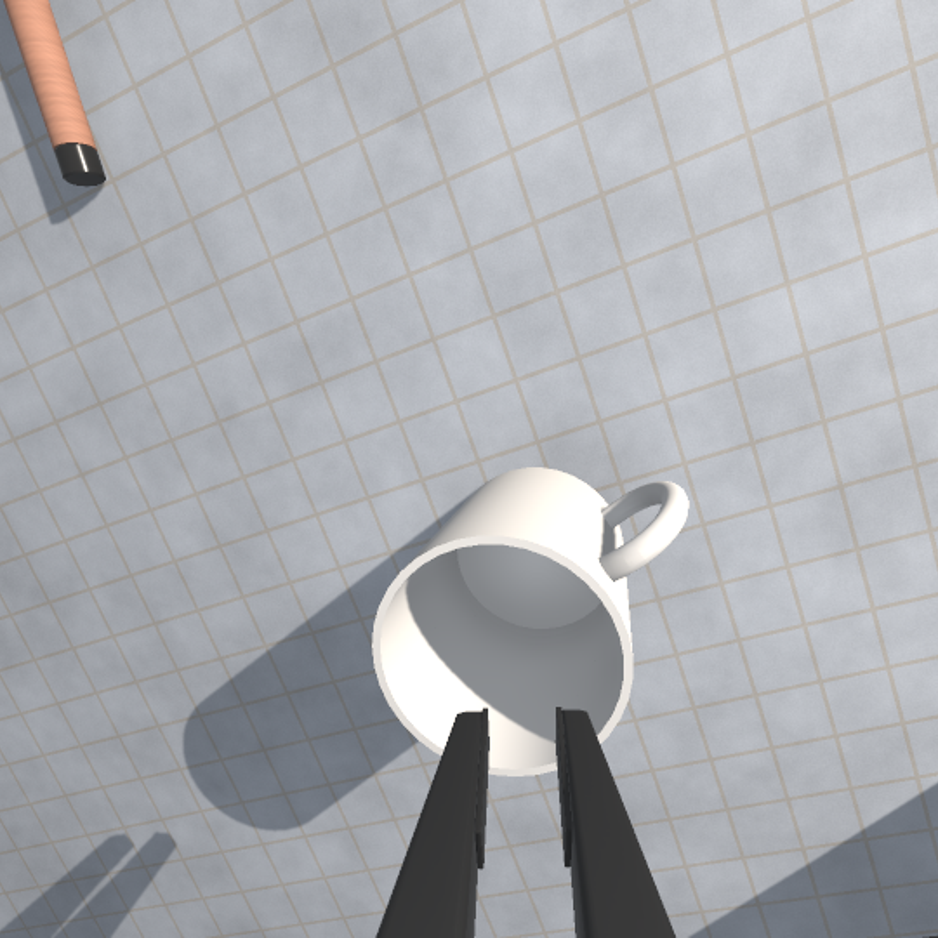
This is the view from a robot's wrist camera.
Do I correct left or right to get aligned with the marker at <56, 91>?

left

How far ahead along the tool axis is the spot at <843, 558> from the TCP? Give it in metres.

0.129 metres

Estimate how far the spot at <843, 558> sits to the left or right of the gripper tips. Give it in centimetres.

15.8 centimetres right

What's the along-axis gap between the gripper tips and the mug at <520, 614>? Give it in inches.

5.5 inches

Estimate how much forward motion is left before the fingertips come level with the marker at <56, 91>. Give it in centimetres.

22.7 centimetres

